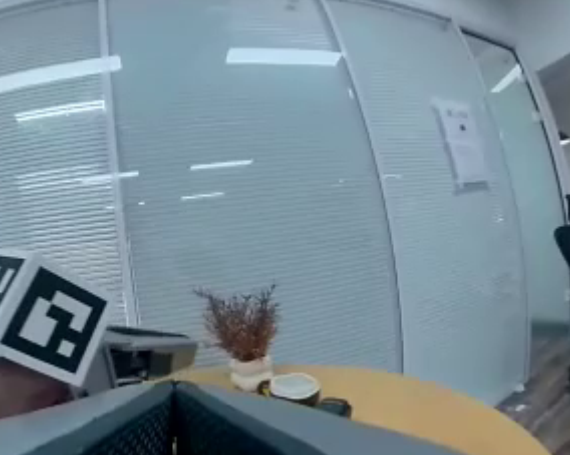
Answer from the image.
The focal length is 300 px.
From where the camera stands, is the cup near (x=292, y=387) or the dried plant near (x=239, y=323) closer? The cup
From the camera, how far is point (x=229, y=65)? About 116.0 cm
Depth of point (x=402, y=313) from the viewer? About 131.0 cm
